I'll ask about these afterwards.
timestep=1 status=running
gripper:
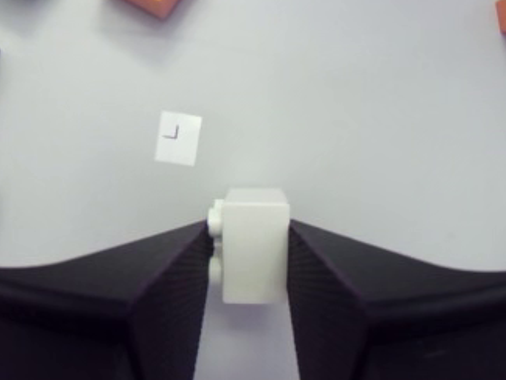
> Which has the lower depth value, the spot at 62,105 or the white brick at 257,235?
white brick at 257,235
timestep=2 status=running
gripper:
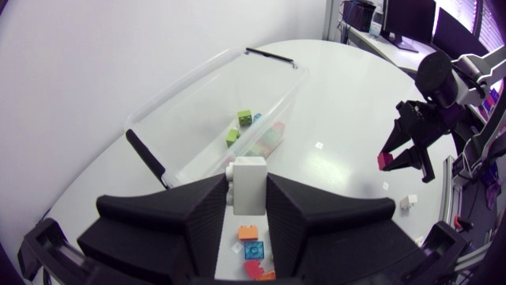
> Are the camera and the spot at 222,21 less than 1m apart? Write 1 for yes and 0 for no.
1
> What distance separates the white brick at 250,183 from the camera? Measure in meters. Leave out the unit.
0.094
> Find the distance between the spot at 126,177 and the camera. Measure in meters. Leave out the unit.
0.367
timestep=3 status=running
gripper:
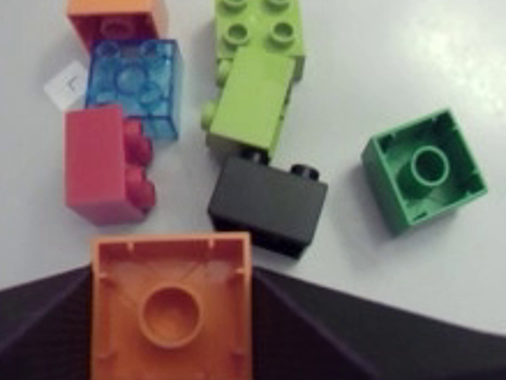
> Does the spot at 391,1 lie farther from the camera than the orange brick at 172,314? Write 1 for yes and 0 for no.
1
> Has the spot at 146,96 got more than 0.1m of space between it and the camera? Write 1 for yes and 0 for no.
1
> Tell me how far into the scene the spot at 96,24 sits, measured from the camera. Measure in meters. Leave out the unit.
0.181
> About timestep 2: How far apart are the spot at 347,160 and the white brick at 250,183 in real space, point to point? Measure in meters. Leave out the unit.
0.351
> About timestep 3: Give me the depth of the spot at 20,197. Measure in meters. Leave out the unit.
0.183
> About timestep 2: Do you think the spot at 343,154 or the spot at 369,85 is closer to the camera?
spot at 343,154
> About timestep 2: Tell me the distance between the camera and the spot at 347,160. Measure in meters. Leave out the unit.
0.357
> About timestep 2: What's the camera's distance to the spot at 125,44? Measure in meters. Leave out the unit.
0.360
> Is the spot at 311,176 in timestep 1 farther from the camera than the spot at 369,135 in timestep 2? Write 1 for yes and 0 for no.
0
